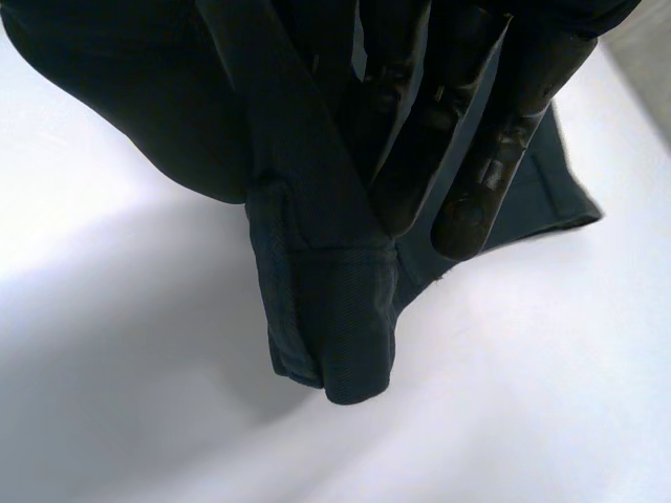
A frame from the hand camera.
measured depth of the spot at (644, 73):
60.1 cm
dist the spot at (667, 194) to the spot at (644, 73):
19.3 cm
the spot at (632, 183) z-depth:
51.5 cm
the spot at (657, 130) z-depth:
60.3 cm
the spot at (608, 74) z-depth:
60.0 cm
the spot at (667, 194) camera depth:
54.6 cm
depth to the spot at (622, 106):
58.3 cm
